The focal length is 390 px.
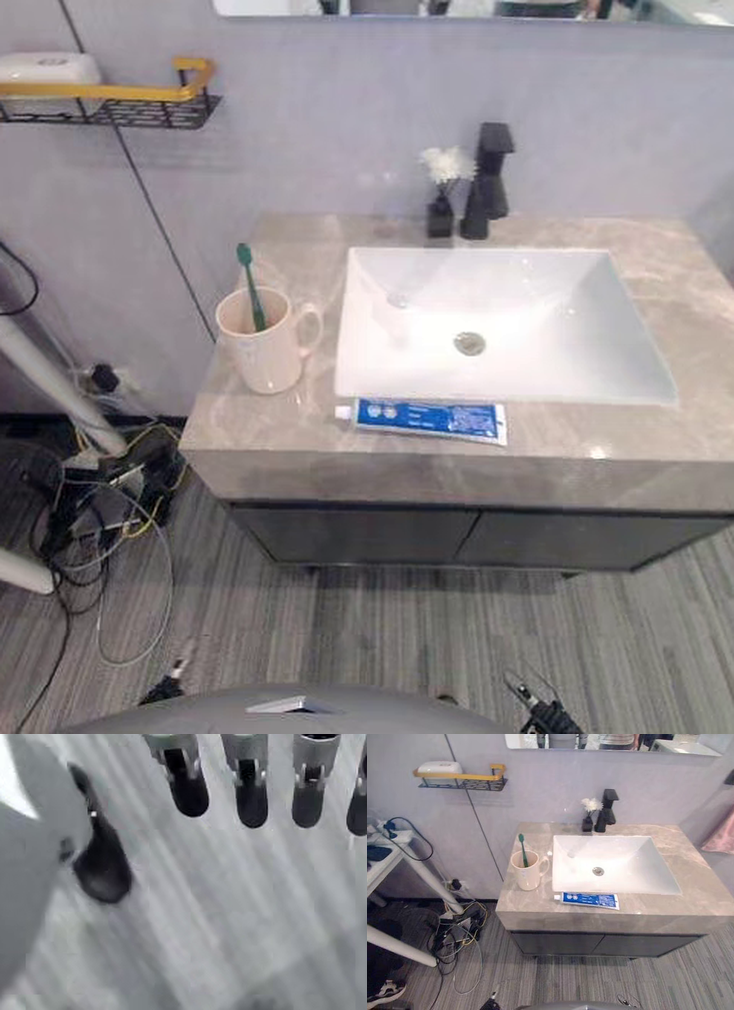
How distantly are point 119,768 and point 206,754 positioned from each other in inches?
5.07

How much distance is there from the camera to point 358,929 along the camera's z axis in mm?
638

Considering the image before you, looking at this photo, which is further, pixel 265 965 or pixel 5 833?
pixel 265 965

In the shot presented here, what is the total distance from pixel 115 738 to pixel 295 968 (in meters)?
0.447

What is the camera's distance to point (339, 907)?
63.7cm

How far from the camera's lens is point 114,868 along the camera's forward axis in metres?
0.589

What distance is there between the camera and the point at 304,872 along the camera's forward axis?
0.633 m

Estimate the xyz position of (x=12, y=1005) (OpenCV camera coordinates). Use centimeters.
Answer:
(-22.4, 18.3, 59.4)

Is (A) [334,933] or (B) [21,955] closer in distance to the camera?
(B) [21,955]

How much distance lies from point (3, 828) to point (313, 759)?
198 mm

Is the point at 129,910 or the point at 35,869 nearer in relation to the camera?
the point at 35,869

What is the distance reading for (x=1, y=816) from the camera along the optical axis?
10.83 inches

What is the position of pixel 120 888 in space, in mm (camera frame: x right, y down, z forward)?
(-85, 24, 599)

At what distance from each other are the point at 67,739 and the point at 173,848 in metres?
0.200

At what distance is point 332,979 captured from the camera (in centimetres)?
63.3

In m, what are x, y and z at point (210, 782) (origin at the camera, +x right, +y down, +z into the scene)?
(0.044, -0.138, 0.624)

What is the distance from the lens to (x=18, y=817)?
0.288 metres

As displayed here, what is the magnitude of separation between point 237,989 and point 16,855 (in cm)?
44.0

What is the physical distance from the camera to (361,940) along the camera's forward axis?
63.8 centimetres

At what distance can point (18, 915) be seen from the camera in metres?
0.273

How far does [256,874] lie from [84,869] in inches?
9.86
